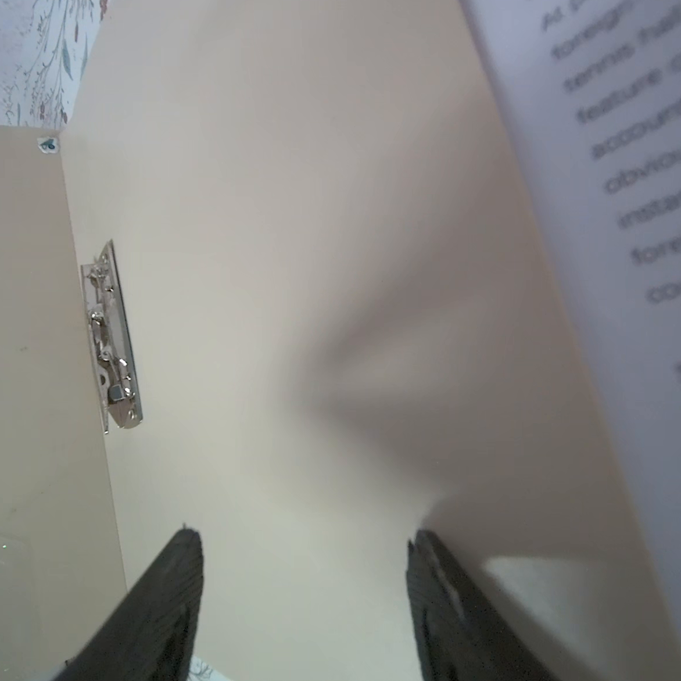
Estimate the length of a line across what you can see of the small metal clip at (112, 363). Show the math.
Physical span ≈ 9.6 cm
Edges: (96, 259), (123, 427)
Span in the image = √((123 − 96)² + (427 − 259)²) = 170 px
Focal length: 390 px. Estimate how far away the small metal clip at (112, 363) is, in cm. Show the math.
Depth = focal length × physical span ÷ span in the image = 390 × 9.6 ÷ 170 = 22.0 cm
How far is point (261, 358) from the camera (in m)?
0.13
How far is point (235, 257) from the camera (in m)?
0.14
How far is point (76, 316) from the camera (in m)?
0.27
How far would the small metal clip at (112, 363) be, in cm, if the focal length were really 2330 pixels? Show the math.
Depth = focal length × physical span ÷ span in the image = 2330 × 9.6 ÷ 170 = 131.6 cm
